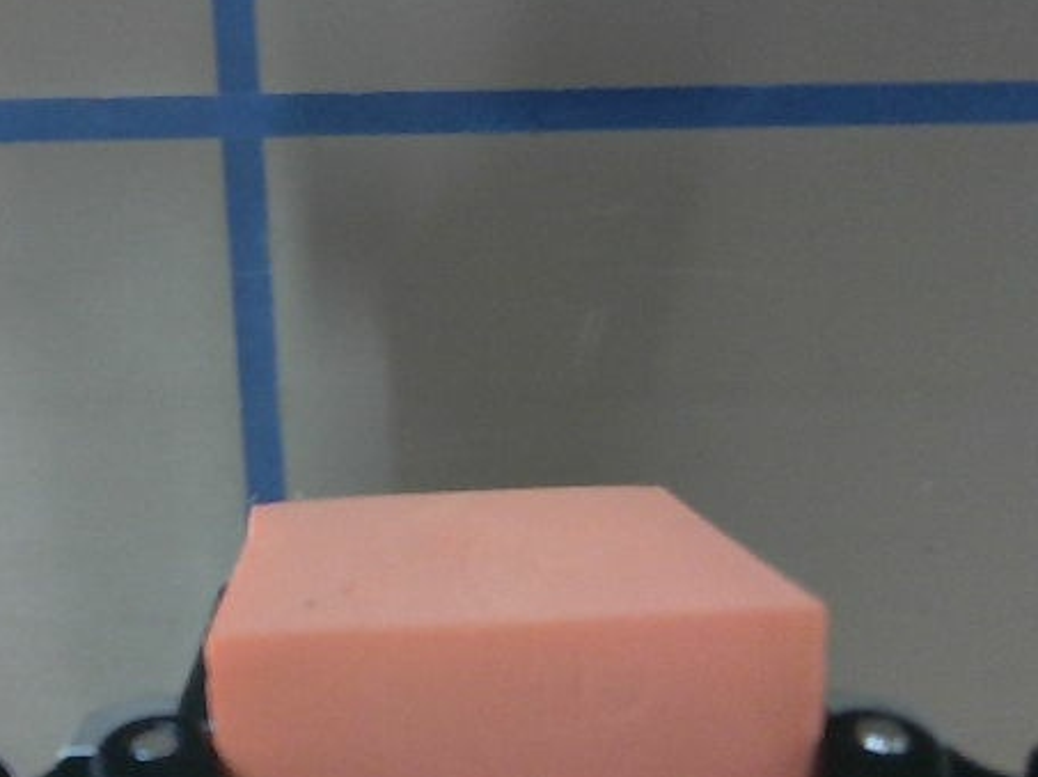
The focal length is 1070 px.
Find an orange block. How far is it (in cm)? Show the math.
Location: (532, 704)
Opposite edges: (211, 704), (823, 704)
Span in pixels = 823 − 211 = 612 px
Physical span ≈ 6.1 cm
Distance = focal length × physical span ÷ span in pixels = 1070 × 6.1 ÷ 612 = 10.7 cm
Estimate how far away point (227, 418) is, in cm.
26.9
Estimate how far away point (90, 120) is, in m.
0.253
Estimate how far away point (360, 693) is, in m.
0.104
